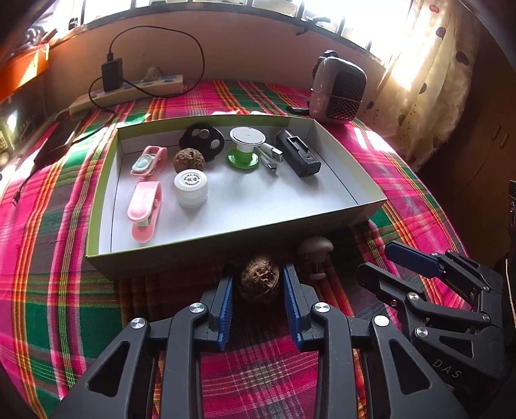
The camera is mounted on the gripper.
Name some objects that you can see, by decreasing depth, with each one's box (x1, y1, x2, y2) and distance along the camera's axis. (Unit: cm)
black plastic device: [286, 106, 310, 116]; 32.5 cm
white power strip: [68, 75, 183, 115]; 28.5 cm
grey portable speaker: [309, 52, 367, 122]; 26.1 cm
black plastic device: [276, 129, 321, 178]; 20.0 cm
shallow white green box: [86, 114, 386, 279]; 16.0 cm
pink plastic clip: [131, 146, 168, 181]; 15.3 cm
white round container: [174, 169, 208, 207]; 14.1 cm
grey mushroom-shaped knob: [297, 236, 333, 281]; 12.8 cm
pink plastic clip: [127, 181, 162, 243]; 11.1 cm

